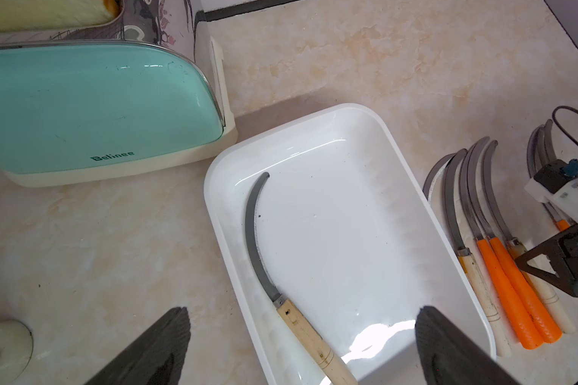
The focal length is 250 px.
Question: Which way, and how far, should the hand shift sideways to be centered on the mint-green toaster seen at column 63, row 108?
Answer: Left: 19.2 cm.

Question: How much further along its pointing direction must the tool tip go to reach the level of the mint-green toaster seen at column 63, row 108?
Answer: Approx. 14.7 cm.

